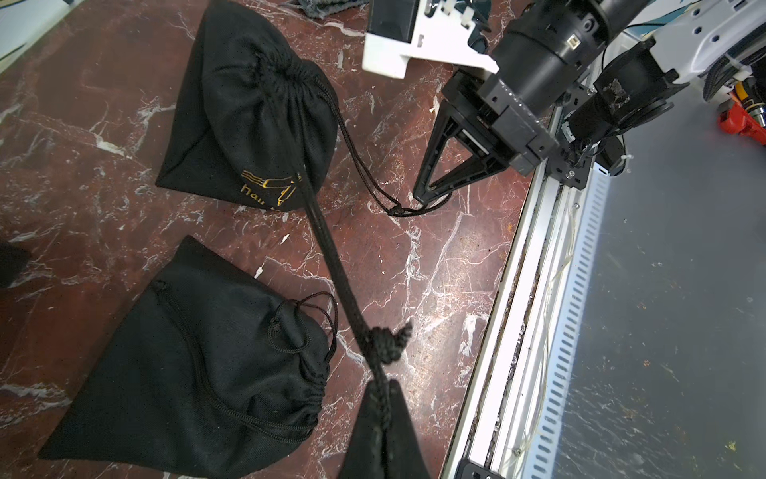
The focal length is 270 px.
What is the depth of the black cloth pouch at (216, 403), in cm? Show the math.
Physical span ≈ 18.5 cm
Endpoints: (112, 337), (292, 451)
Apparent span = √((292 − 112)² + (451 − 337)²) = 213 px
Distance from the camera = focal length × physical span / apparent span = 270 × 18.5 / 213 = 23.5 cm
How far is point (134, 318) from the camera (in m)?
0.24
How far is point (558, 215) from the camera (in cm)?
43.7
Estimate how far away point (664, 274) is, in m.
0.44
